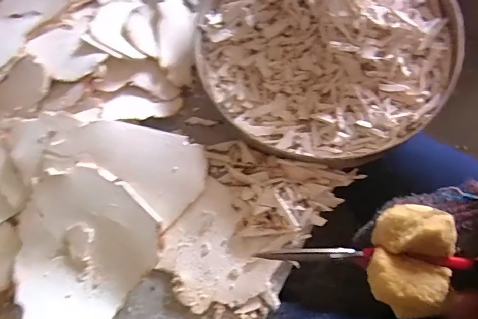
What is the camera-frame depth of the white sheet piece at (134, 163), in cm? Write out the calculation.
Edge pixels: (58, 133), (178, 218)
True size across the line of sight ≈ 16.1 cm
Size in pixels = √((178 - 58)² + (218 - 133)²) = 147 px
Focal length ≈ 400 px
Distance from the camera = focal length · true size / size in pixels = 400 · 16.1 / 147 = 43.8 cm
